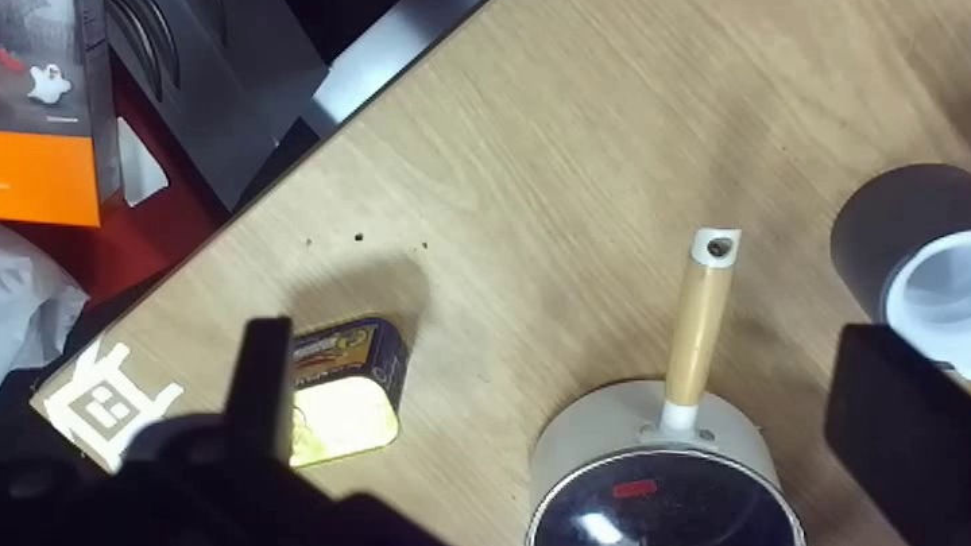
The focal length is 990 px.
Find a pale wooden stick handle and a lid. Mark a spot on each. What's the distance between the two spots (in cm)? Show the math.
Pale wooden stick handle: pixel (705, 283), depth ≈ 53.4 cm
Lid: pixel (664, 510), depth ≈ 59.8 cm
Offset across the image ≈ 14.0 cm
Depth offset = 59.8 − 53.4 = 6.4 cm
Straight-line distance = √(offset across the image² + depth offset²) = √(14.0² + 6.4²) = 15.4 cm
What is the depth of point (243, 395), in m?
0.130
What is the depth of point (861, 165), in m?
0.590
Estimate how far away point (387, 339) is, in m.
0.665
